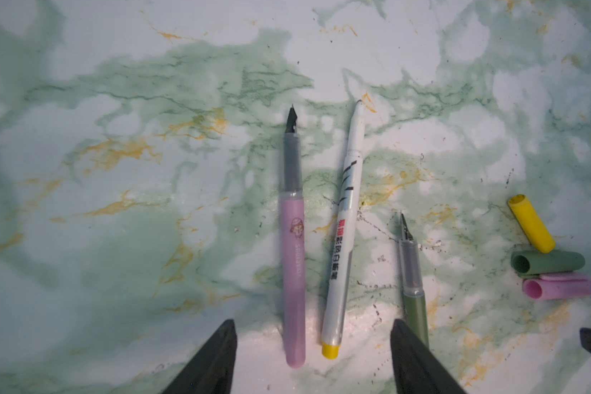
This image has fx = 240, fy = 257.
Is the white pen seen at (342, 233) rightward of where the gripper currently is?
Yes

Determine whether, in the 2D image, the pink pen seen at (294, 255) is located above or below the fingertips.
Above

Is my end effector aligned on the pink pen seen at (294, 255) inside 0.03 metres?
Yes

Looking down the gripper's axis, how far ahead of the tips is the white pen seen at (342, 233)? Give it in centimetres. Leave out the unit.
4

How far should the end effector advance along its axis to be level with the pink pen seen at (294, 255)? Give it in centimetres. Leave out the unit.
3

